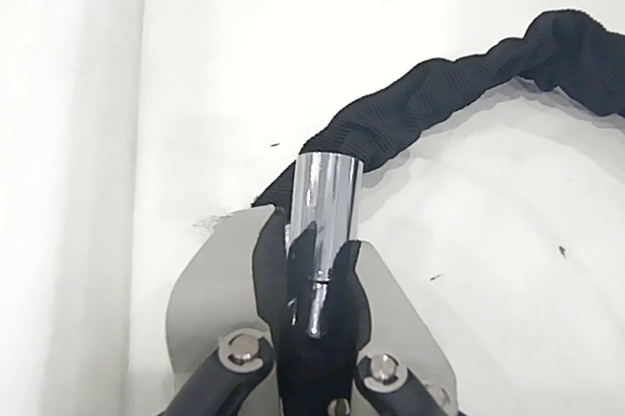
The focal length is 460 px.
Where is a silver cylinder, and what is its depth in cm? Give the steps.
Position in the image: (326, 179)
Opposite edges: (304, 326), (330, 153)
Apparent size = sqrt((330 - 304)**2 + (326 - 153)**2) = 175 px
Real size ~ 4.4 cm
Distance = focal length * real size / apparent size = 460 * 4.4 / 175 = 11.6 cm
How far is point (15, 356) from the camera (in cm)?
10.8
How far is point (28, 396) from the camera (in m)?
0.105
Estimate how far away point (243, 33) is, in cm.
19.6
